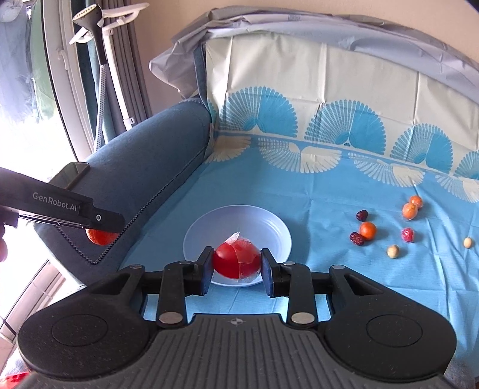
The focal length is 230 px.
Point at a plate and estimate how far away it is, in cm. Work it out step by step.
Location: (260, 226)
Edges: (186, 232), (290, 234)
Apparent size = sqrt((290 - 186)^2 + (234 - 232)^2) = 104 px
True size ≈ 19.0 cm
Distance = focal length * true size / apparent size = 230 * 19.0 / 104 = 42.0 cm
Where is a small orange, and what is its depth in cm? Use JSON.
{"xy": [366, 229], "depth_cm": 37.5}
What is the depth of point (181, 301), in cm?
6.6
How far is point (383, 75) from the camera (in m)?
0.479
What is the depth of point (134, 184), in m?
0.428
